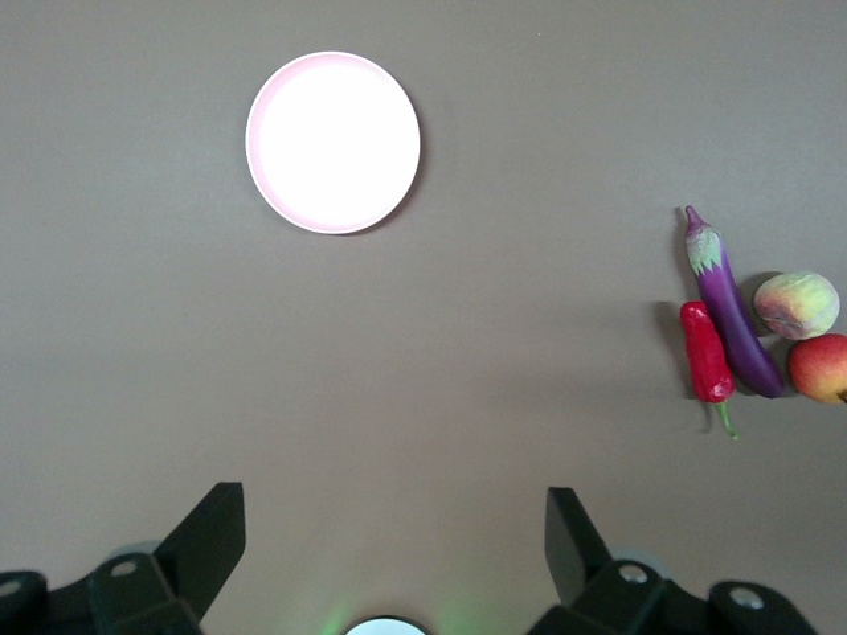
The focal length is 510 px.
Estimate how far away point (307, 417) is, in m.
0.655
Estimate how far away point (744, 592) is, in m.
0.097
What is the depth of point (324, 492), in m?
0.671
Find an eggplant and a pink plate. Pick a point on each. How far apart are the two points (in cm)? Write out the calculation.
Eggplant: pixel (731, 318), depth ~ 57.8 cm
Pink plate: pixel (334, 143), depth ~ 59.0 cm
Difference across the image ~ 49.5 cm
Depth difference = 59.0 - 57.8 = 1.2 cm
Straight-line distance = sqrt(difference across the image**2 + depth difference**2) = sqrt(49.5**2 + 1.2**2) = 49.5 cm
